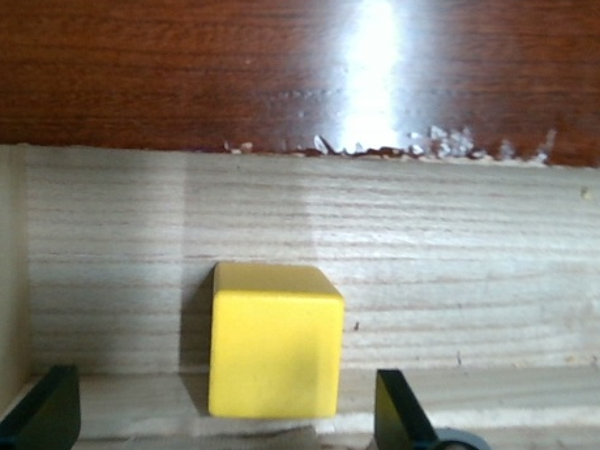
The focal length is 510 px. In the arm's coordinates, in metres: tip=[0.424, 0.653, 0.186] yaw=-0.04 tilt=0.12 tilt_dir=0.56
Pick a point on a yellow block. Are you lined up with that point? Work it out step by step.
Yellow block: at (278, 313)
Where the gripper would land: (229, 357)
Offset right in the picture ≈ 0.018 m
Offset up in the picture ≈ 0.016 m
Picture right, in the arm's axes = (cos(yaw), sin(yaw)) = (cos(-0.04), sin(-0.04)) = (0.999, -0.040)
Picture up, in the arm's axes = (-sin(yaw), cos(yaw)) = (0.040, 0.999)
Move = offset right × picture right + offset up × picture up = 0.018 × (0.999, -0.040) + 0.016 × (0.040, 0.999) = (0.019, 0.015) m
New position = tip + move = (0.424, 0.653) + (0.019, 0.015) = (0.443, 0.668) m
Length of the move = √(0.019² + 0.015²) = 0.024 m
Lined up (within 0.02 m)? 0.024 ≥ 0.02, so no
